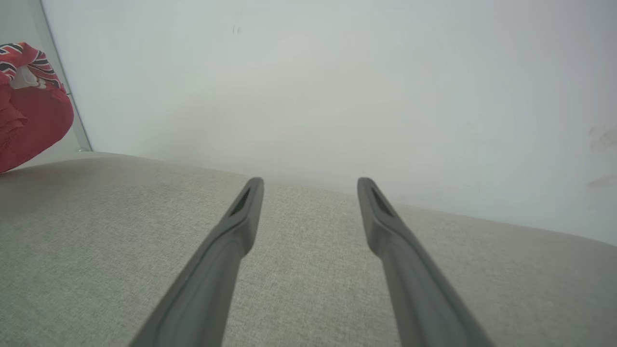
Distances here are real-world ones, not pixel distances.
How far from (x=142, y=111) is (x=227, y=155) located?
30.0 cm

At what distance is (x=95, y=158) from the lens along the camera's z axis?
1.562 ft

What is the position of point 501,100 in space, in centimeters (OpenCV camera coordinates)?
(35.2, -12.9, 41.5)

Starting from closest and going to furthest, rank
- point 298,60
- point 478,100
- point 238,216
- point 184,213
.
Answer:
point 238,216, point 184,213, point 478,100, point 298,60

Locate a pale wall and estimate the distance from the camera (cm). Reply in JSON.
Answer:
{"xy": [337, 86], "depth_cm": 49.2}

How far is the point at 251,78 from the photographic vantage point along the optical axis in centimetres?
54.1

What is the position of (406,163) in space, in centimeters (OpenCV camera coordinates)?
(21.5, -1.9, 51.1)

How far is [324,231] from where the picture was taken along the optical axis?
11.02 inches

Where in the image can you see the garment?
(29, 111)

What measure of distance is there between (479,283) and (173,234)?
1.056ft

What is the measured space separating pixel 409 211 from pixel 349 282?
176mm

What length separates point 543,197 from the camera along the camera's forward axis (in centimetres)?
45.4

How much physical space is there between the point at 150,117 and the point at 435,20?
0.753 metres

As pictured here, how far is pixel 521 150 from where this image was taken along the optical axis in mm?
435

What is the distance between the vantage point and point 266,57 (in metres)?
0.512

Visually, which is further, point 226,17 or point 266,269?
point 226,17

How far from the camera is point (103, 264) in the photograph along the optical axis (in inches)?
8.62

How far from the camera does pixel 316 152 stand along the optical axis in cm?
56.4

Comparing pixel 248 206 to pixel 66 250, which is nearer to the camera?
pixel 248 206
